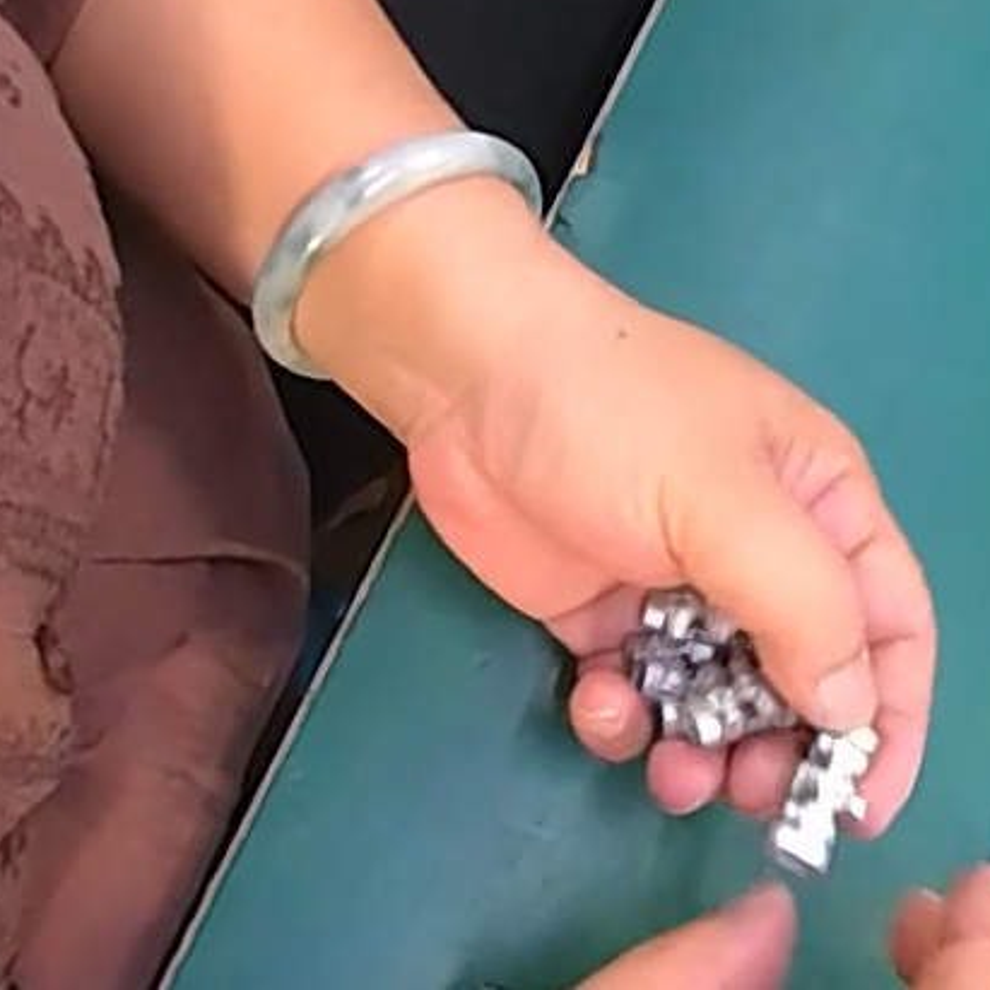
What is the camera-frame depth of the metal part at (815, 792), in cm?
24.1
